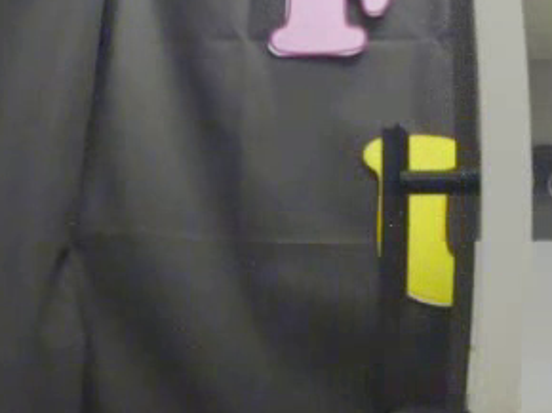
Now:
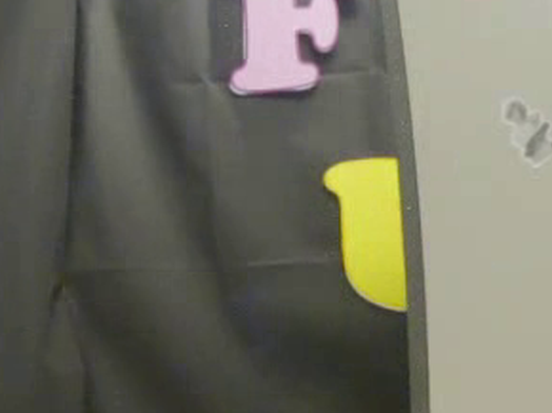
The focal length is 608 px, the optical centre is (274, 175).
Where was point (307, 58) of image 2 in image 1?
[354, 21]
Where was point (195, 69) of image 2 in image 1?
[232, 26]
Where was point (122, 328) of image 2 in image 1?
[131, 301]
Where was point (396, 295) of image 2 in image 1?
[435, 283]
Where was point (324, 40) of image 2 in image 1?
[374, 4]
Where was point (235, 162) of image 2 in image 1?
[267, 128]
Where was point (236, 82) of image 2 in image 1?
[276, 43]
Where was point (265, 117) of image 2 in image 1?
[304, 82]
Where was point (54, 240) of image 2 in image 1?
[65, 203]
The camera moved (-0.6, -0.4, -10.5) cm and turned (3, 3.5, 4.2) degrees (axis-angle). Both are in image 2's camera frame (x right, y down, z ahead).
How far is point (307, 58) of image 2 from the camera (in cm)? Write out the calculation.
Same point in image 1: (354, 21)
Lens distortion: too large to triangulate
Depth by eye ≈ 130.0 cm
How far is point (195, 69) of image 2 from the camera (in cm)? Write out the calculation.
Same point in image 1: (232, 26)
Lens distortion: too large to triangulate
Depth by eye ≈ 131.3 cm
